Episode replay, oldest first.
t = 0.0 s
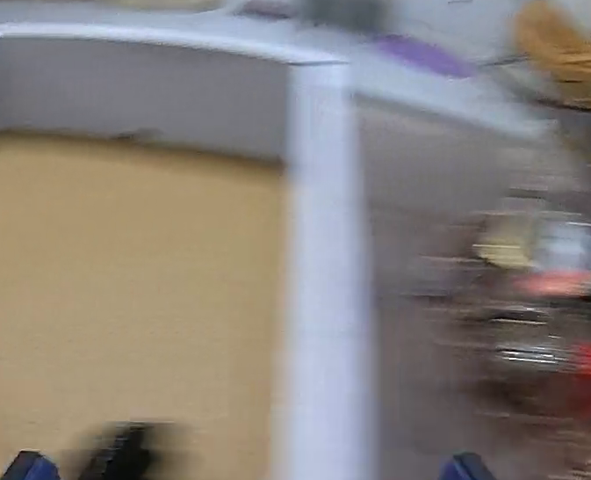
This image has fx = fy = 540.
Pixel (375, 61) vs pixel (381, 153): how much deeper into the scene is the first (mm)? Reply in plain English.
1854mm, approximately.
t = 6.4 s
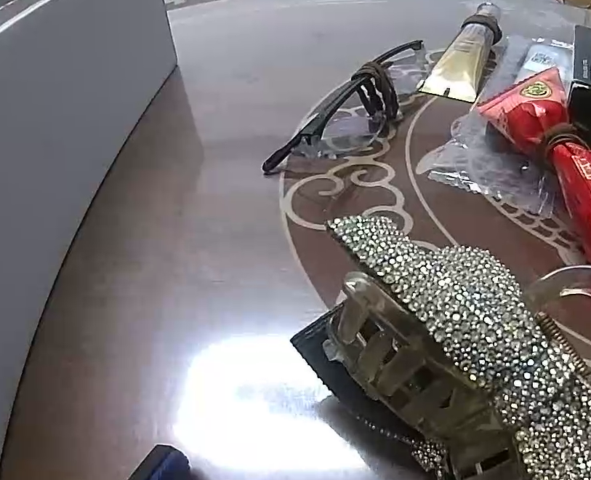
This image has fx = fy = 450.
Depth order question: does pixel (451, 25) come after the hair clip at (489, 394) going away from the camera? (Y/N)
Y
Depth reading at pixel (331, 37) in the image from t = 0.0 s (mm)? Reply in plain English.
Depth: 2531mm.
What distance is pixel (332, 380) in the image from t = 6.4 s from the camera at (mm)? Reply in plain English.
That's 111mm.
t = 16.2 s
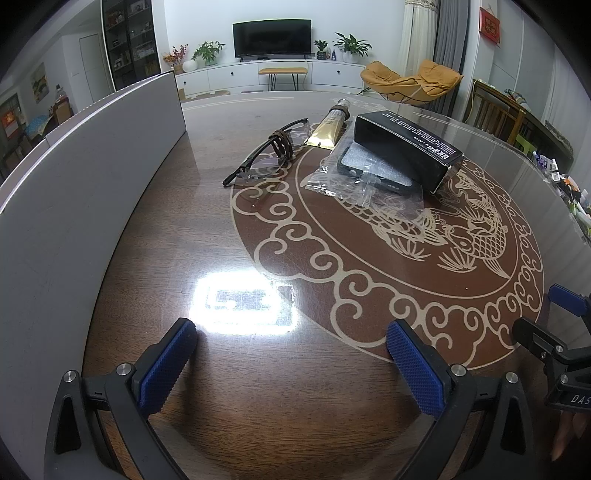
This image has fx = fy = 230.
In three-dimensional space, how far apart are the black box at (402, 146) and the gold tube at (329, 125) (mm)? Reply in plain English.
Around 114mm, point to point.
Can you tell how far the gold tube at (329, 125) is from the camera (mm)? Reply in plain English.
Close to 245mm.
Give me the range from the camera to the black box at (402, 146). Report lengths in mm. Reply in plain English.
166mm from the camera.
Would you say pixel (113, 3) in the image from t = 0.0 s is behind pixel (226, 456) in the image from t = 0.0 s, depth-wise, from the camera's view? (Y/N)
Y
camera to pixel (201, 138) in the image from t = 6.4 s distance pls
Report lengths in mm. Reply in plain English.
Looks like 235mm.
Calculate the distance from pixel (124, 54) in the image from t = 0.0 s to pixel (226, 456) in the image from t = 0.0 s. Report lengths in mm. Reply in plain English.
Roughly 325mm.
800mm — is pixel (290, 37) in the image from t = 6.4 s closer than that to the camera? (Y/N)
Y
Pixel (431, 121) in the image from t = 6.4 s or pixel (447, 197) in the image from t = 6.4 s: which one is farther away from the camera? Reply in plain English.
Looks like pixel (431, 121) in the image from t = 6.4 s.
